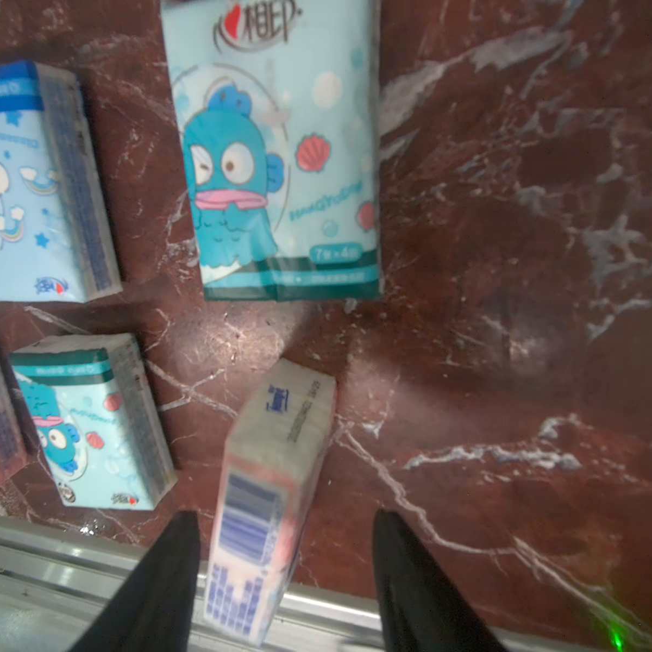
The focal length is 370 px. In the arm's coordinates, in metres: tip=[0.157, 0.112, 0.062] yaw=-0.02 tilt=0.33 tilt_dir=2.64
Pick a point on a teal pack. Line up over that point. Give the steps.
Teal pack: pixel (273, 64)
Going straight down, the gripper lands at: (293, 510)
Error right in the picture: about -0.010 m
Error up in the picture: about 0.105 m
Picture right, in the arm's axes = (cos(yaw), sin(yaw)) = (cos(-0.02), sin(-0.02)) = (1.000, -0.020)
Picture up, in the arm's axes = (-sin(yaw), cos(yaw)) = (0.020, 1.000)
Move = error right * picture right + error up * picture up = -0.010 * (1.000, -0.020) + 0.105 * (0.020, 1.000) = (-0.008, 0.105) m
Goal = tip + move = (0.157, 0.112) + (-0.008, 0.105) = (0.149, 0.217) m
Distance to move = sqrt((-0.008)^2 + 0.105^2) = 0.105 m
Lined up already (within 0.02 m)? 0.105 >= 0.02, so no
